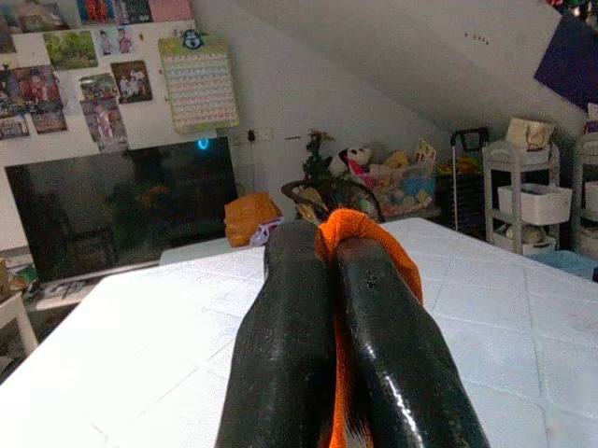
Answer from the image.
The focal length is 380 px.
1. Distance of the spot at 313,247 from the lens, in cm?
7.9 cm.
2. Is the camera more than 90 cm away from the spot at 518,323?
No.
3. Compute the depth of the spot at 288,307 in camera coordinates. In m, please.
0.063 m.
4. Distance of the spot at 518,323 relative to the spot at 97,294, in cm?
72.3 cm.
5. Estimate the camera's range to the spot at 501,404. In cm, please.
31.3 cm.
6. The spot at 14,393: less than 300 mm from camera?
No.
